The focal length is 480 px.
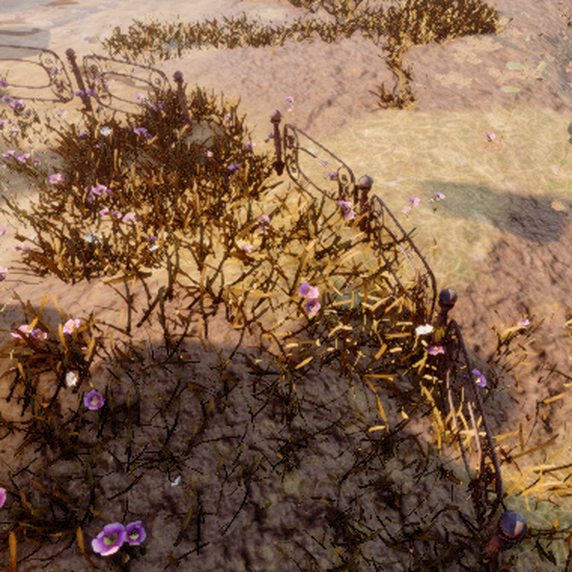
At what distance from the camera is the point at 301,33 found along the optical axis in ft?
39.4

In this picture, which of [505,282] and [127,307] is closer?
[127,307]

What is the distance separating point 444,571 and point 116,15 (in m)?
14.2

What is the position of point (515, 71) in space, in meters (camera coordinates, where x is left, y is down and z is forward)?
(-5.03, -4.62, 10.47)

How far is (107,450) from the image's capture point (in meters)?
3.82

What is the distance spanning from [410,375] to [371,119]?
5629 millimetres

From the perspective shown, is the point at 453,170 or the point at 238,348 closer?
the point at 238,348

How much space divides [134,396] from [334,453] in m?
1.73

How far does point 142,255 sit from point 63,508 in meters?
2.83

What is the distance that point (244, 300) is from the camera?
174 inches

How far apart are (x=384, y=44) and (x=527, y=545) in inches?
446

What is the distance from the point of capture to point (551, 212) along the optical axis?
23.1 feet

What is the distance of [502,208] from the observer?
22.6 ft

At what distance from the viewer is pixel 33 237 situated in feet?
21.2

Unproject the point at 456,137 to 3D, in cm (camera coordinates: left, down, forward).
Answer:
(-294, -249, 820)

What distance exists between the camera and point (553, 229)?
6.75m

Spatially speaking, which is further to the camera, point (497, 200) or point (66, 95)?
point (66, 95)

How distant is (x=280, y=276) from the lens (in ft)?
16.4

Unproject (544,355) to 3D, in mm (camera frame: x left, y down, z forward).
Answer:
(-2869, 776, 4965)

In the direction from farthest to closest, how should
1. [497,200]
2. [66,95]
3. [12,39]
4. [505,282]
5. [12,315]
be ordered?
[12,39]
[66,95]
[497,200]
[505,282]
[12,315]

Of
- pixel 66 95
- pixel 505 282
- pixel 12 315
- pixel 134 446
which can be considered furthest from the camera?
pixel 66 95

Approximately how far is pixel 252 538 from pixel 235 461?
0.55 m

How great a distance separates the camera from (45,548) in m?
3.34
